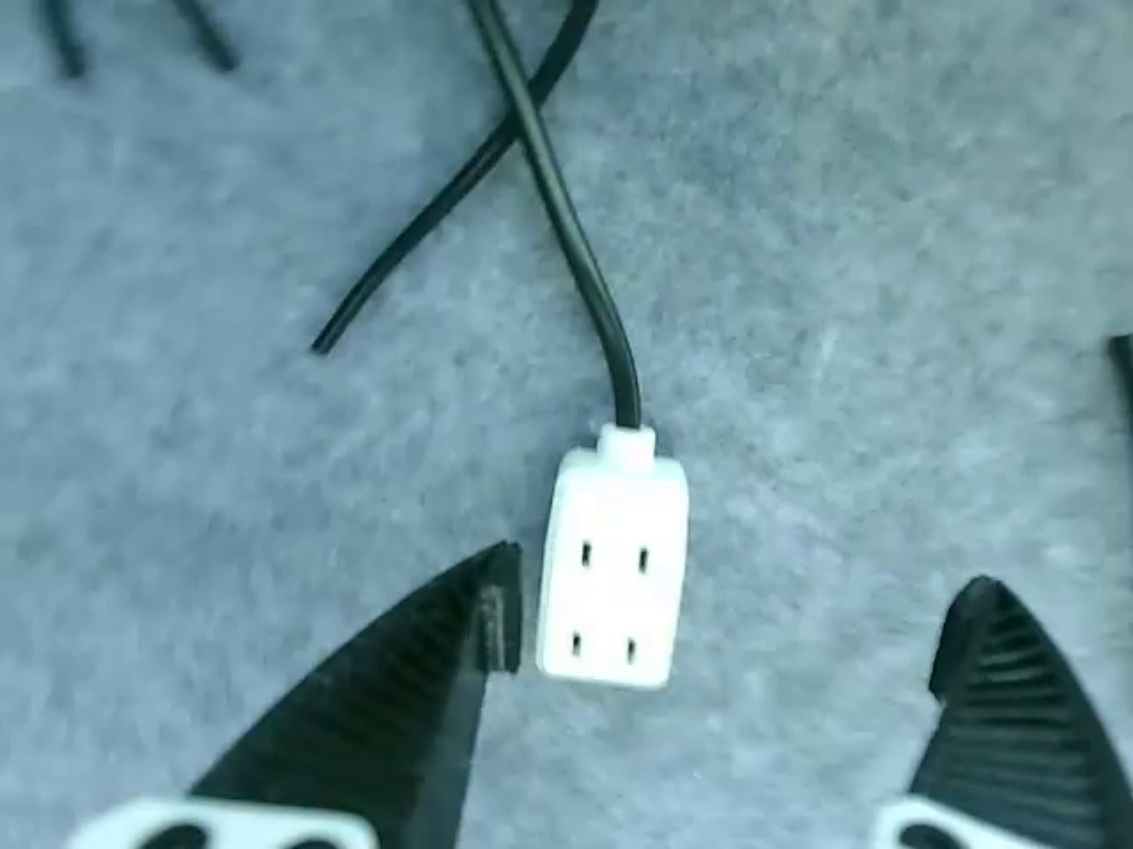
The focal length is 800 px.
* **the white plug near x=615, y=552 overall length:** 5.4 cm
* **required jaw opening for the white plug near x=615, y=552:** 2.9 cm
